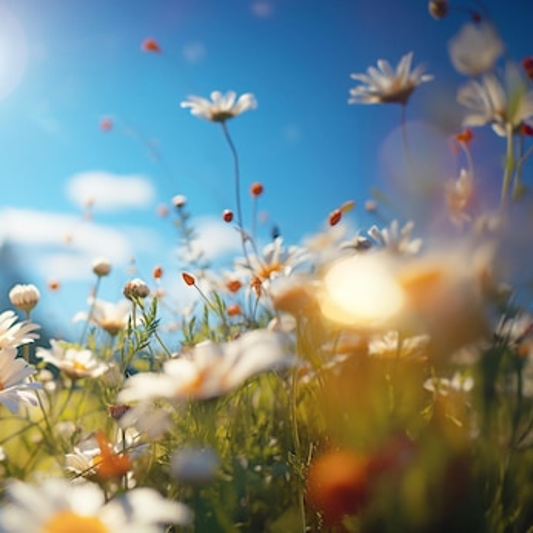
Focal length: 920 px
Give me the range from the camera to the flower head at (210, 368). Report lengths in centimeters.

26.7

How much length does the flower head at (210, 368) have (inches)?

2.0

